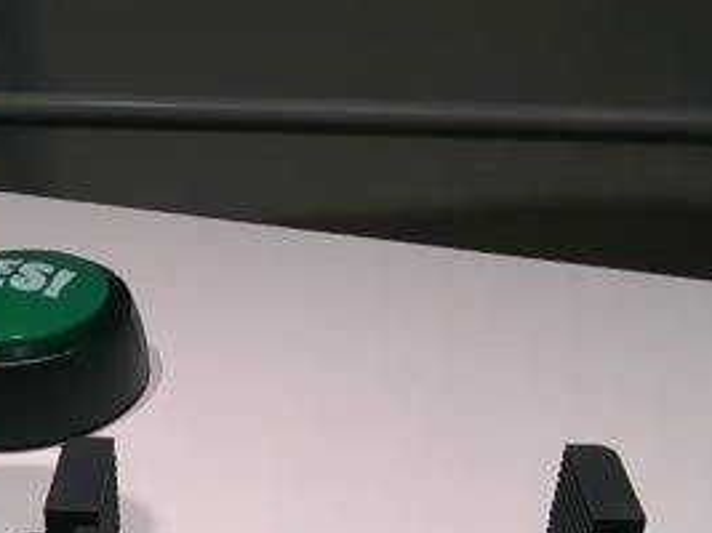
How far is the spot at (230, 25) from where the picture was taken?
88.9 centimeters

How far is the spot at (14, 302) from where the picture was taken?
33.3 centimeters

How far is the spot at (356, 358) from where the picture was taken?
37.7 centimeters

